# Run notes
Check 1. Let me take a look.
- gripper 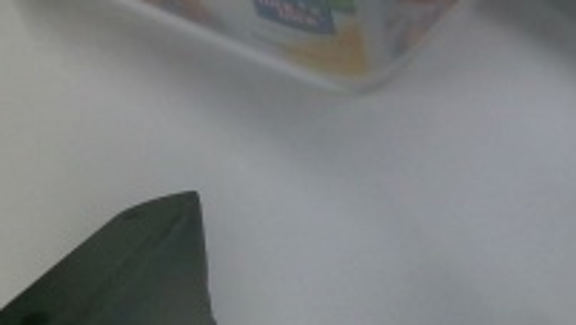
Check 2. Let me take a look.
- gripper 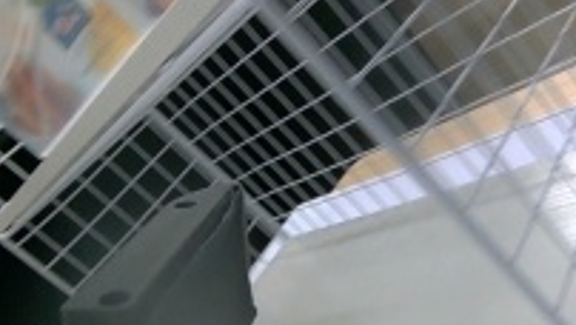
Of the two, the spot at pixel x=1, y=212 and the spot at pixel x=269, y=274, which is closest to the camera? The spot at pixel x=1, y=212
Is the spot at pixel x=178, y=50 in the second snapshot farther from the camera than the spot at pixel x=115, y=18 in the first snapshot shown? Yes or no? No
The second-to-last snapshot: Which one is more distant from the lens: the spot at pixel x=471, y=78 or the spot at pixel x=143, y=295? The spot at pixel x=471, y=78
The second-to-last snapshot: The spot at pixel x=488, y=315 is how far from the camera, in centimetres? Roughly 14.3 cm
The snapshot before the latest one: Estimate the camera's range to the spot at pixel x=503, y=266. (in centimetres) Roughly 15.0 cm
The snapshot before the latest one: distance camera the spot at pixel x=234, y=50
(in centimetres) Roughly 23.5 cm
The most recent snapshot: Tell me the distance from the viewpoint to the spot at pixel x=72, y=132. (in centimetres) Roughly 29.2 cm
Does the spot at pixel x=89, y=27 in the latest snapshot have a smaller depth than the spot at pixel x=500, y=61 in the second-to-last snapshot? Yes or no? No
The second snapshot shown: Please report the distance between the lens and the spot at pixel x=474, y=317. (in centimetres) Roughly 28.1 cm
